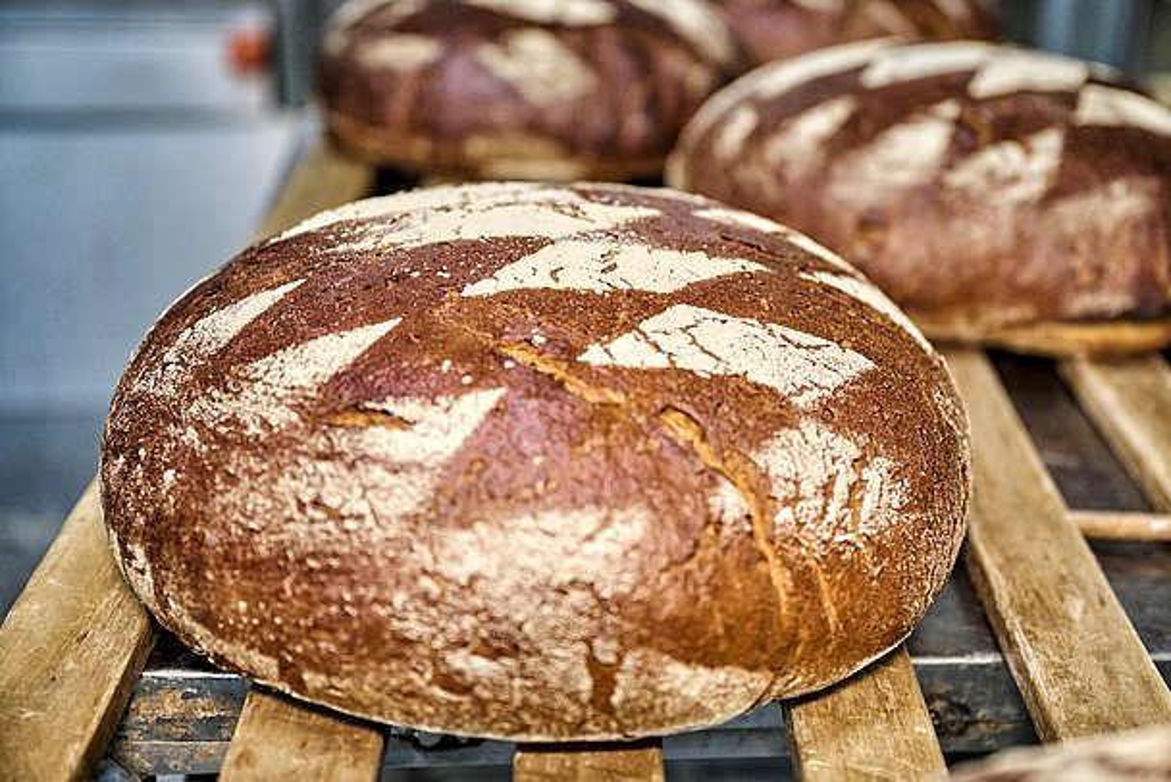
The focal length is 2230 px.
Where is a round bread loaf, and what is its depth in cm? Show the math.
Pixel: (540, 463)
Opposite edges: (108, 455), (963, 470)
Apparent span = √((963 − 108)² + (470 − 455)²) = 855 px
True span ≈ 29.0 cm
Distance = focal length × true span / apparent span = 2230 × 29.0 / 855 = 75.6 cm
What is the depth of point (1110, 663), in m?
0.815
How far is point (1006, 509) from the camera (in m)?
0.928
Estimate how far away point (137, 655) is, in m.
0.797
